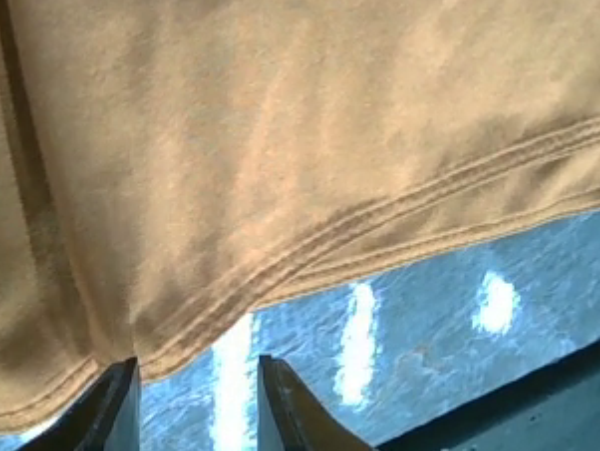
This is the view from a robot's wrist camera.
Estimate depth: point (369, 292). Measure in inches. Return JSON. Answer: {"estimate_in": 9.1}
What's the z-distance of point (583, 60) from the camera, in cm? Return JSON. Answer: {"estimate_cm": 23.6}
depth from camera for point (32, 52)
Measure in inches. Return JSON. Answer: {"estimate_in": 5.3}
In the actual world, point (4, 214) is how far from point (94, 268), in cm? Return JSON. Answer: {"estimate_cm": 2.3}
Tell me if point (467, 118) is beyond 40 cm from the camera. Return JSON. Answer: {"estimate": false}
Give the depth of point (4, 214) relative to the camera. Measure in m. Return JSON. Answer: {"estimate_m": 0.145}
